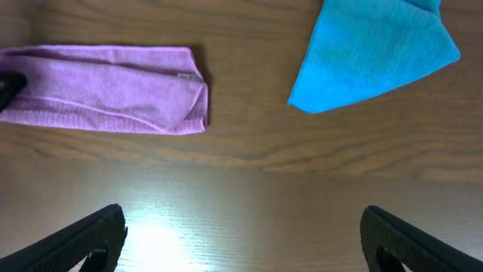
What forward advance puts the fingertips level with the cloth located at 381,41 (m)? Approx. 0.276 m.
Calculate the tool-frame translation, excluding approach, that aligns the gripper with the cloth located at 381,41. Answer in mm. Move 188 mm right and 49 mm up.
